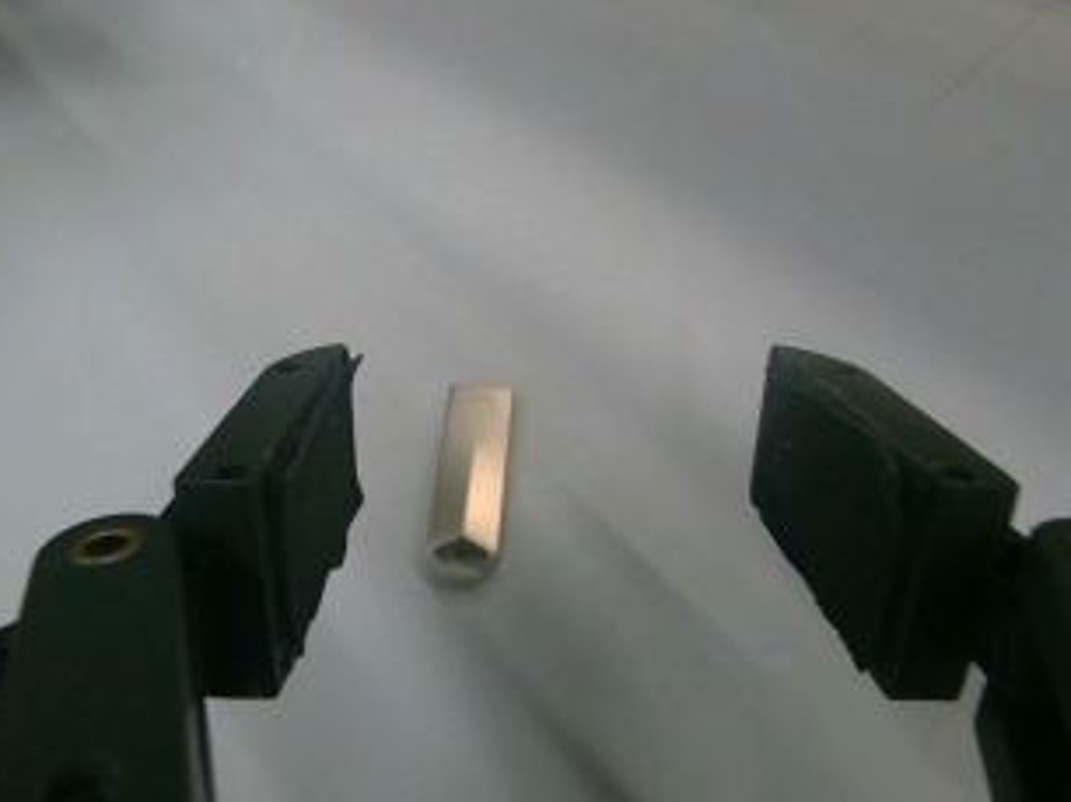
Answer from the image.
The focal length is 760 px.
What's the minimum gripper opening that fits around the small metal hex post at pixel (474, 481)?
1.2 centimeters

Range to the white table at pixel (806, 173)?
17.9 centimeters

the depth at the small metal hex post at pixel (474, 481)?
13.4 centimeters

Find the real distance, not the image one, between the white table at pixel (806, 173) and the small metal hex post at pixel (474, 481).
11.2 centimeters

